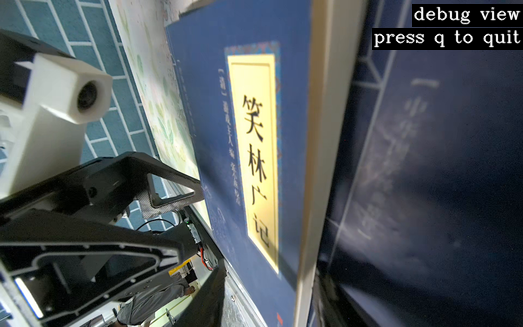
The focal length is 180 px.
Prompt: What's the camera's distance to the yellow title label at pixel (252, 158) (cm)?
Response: 7.9cm.

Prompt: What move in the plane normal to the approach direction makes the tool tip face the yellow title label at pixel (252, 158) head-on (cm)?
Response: Left: 0.4cm; up: 5.6cm.

